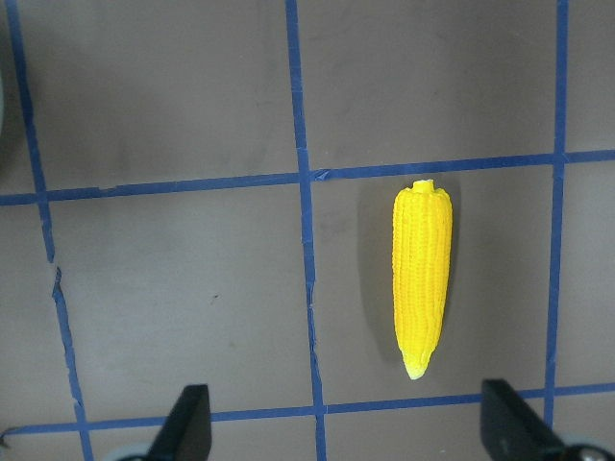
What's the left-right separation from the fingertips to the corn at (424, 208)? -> 3.3 inches right
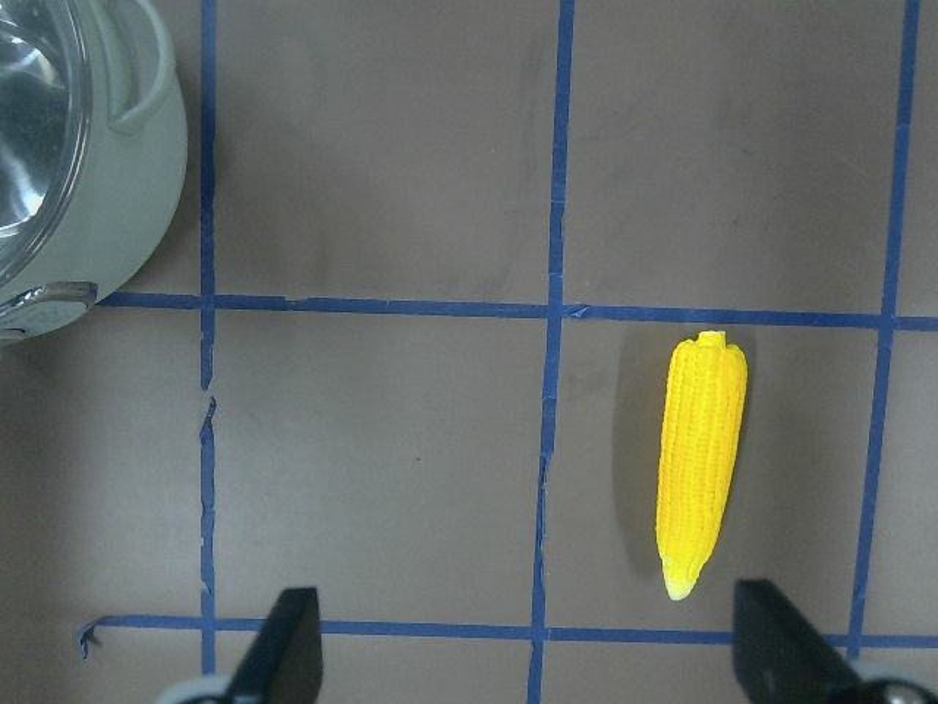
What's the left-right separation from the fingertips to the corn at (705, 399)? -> 5.4 inches right
